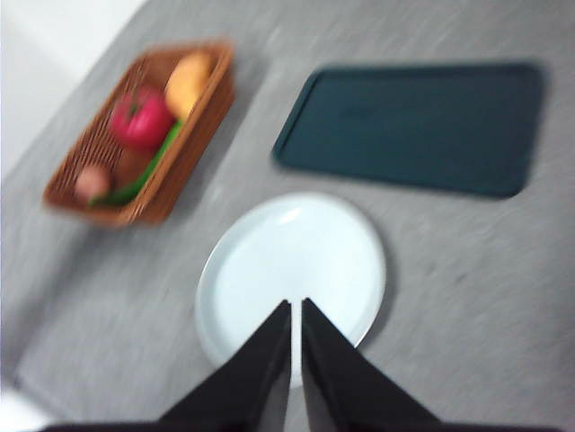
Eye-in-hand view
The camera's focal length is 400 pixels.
### How far sideways must you move the gripper to be aligned with the long green vegetable at (145,175) in cm? Round it.
Estimate: 18 cm left.

### Along the viewing direction, how far away is the long green vegetable at (145,175) in cm? Round it.
It's about 50 cm away.

